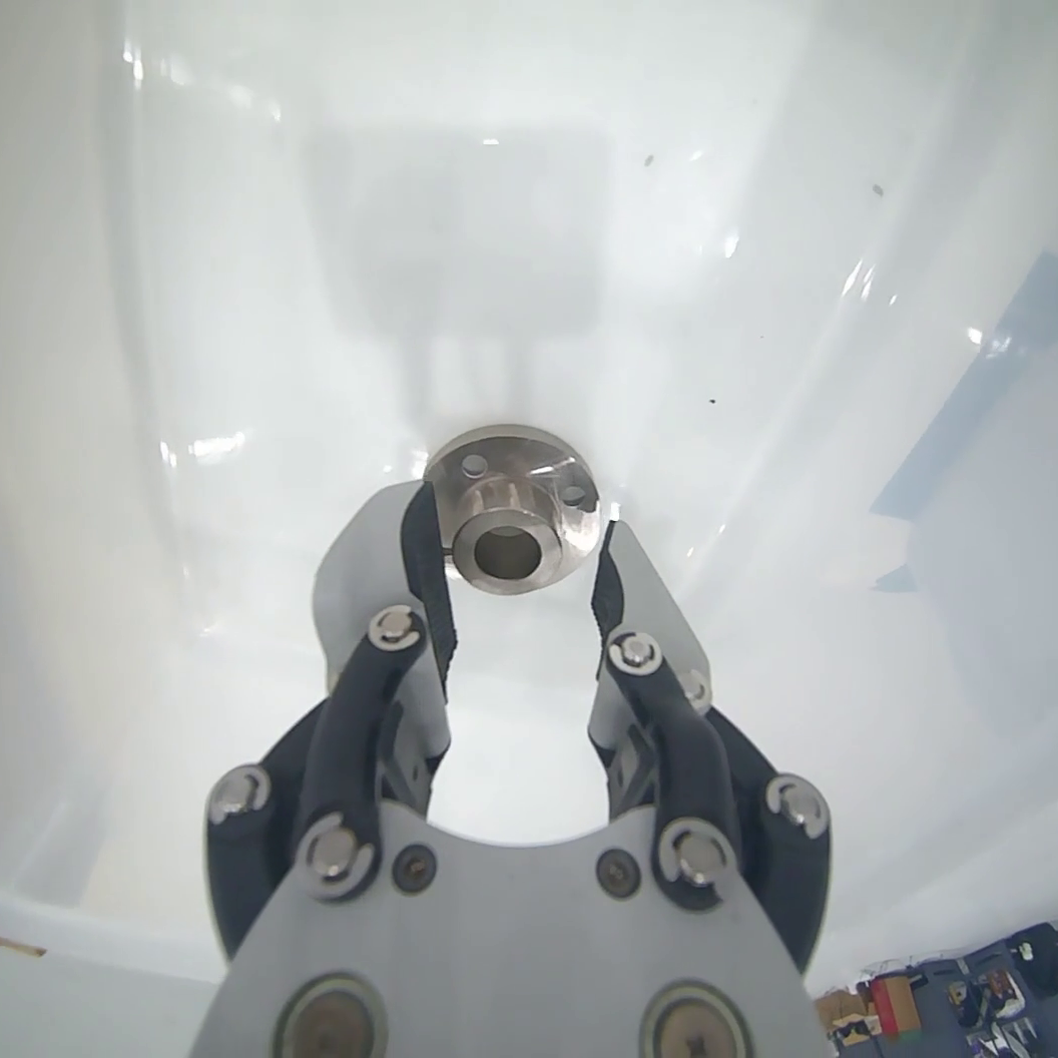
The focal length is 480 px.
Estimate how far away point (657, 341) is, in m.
0.122
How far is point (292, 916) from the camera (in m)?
0.054
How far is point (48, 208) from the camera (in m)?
0.103
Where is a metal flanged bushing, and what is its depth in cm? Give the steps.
Position in the image: (519, 516)
Edges: (496, 427), (538, 587)
Size in pixels = sqrt((538 - 496)^2 + (587 - 427)^2) = 165 px
Actual size: about 4.6 cm
Distance from the camera = focal length * actual size / size in pixels = 480 * 4.6 / 165 = 13.4 cm
